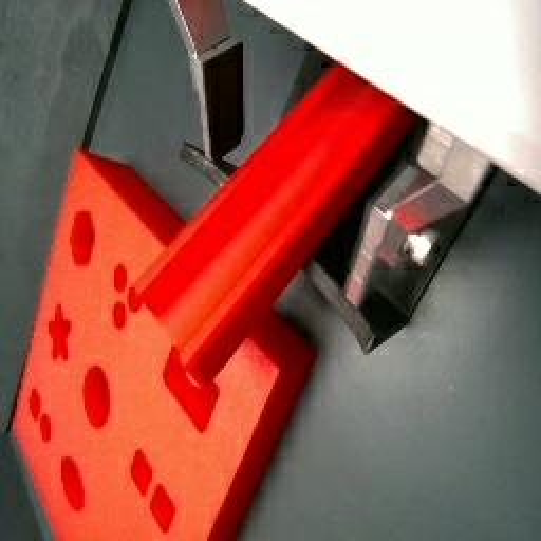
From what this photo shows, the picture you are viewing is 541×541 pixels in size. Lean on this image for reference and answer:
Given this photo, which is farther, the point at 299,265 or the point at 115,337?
the point at 115,337

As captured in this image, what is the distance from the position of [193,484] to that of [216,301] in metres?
0.12

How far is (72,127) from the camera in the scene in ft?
1.11

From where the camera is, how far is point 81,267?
26.8cm

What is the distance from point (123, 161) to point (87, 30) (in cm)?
9.9

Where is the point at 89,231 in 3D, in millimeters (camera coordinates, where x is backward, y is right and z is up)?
(-284, -151, 27)

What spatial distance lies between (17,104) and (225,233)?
1.054 feet

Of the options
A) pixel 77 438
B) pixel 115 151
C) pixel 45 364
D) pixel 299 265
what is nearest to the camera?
pixel 299 265

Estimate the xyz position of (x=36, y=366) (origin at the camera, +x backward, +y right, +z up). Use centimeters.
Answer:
(-30.7, -21.3, -6.6)

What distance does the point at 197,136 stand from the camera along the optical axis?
0.27 metres

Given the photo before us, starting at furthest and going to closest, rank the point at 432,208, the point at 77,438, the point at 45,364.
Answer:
1. the point at 45,364
2. the point at 77,438
3. the point at 432,208

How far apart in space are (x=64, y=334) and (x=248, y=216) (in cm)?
24.2

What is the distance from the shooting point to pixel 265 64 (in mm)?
234

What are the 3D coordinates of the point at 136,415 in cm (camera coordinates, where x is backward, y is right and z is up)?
(-22.9, -8.9, -7.4)

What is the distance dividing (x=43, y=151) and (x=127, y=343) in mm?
218

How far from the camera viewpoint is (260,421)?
0.586 feet

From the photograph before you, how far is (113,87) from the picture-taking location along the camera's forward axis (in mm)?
332

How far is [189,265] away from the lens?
0.13 metres

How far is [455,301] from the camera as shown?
6.69 inches

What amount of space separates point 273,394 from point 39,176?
326 mm

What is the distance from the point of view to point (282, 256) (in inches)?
4.92

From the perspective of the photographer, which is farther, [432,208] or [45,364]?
[45,364]

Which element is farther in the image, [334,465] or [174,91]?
[174,91]
